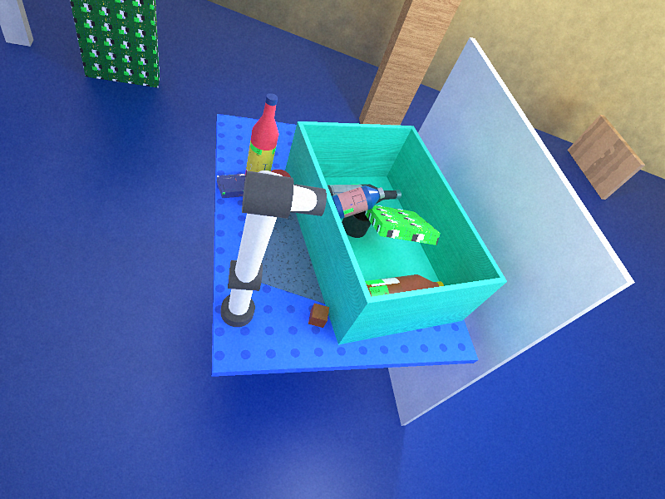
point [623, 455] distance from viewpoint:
6.3 ft
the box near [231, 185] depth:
4.0 ft
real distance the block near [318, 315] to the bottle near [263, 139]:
1.7 ft
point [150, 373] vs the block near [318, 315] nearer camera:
the block near [318, 315]
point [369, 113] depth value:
9.1 ft
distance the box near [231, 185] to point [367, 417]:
3.5 ft
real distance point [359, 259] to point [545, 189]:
1.7 ft
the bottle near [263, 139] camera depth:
3.8 ft
